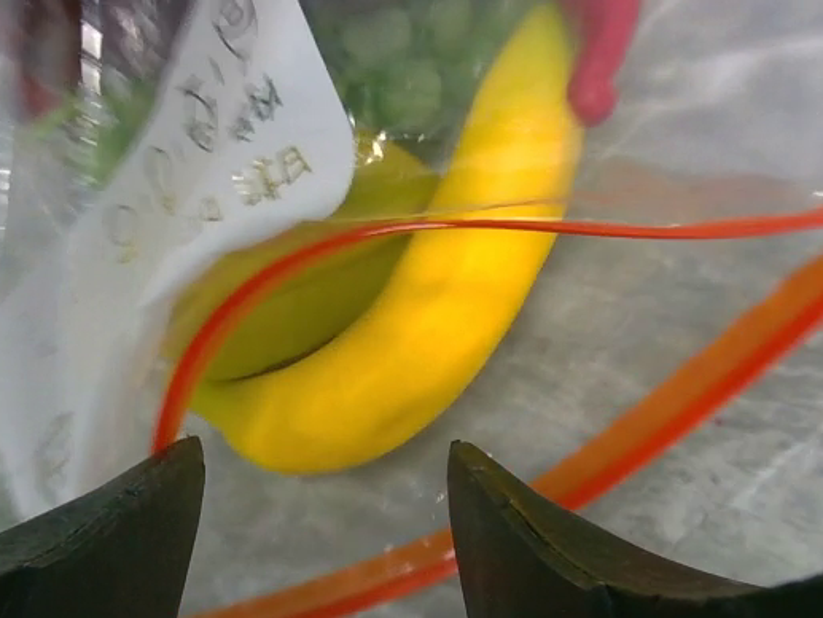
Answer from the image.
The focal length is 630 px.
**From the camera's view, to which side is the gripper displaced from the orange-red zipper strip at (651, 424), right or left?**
left

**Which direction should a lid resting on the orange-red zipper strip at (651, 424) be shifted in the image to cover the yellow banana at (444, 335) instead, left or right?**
left

